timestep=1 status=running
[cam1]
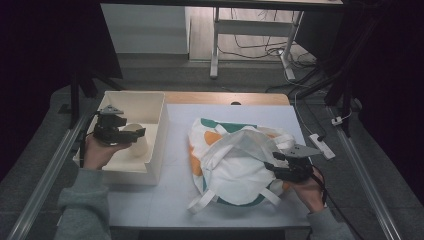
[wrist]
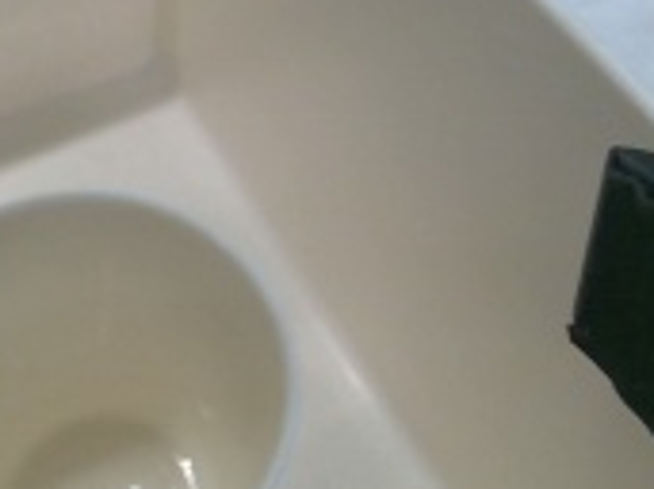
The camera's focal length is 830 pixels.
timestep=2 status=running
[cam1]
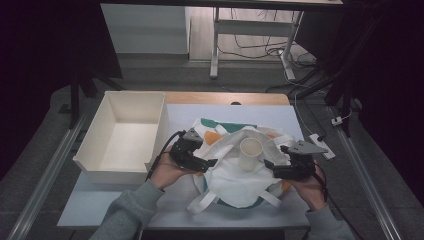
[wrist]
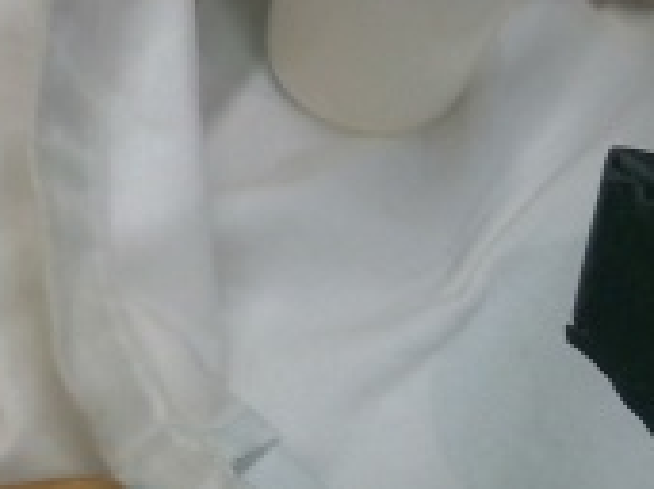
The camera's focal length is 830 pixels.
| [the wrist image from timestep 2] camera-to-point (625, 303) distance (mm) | 98 |
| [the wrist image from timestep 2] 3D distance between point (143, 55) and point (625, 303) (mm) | 127 |
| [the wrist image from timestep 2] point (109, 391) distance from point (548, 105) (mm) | 180 |
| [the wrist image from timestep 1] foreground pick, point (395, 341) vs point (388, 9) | point (388, 9) |
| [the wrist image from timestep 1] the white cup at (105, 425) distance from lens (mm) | 220 |
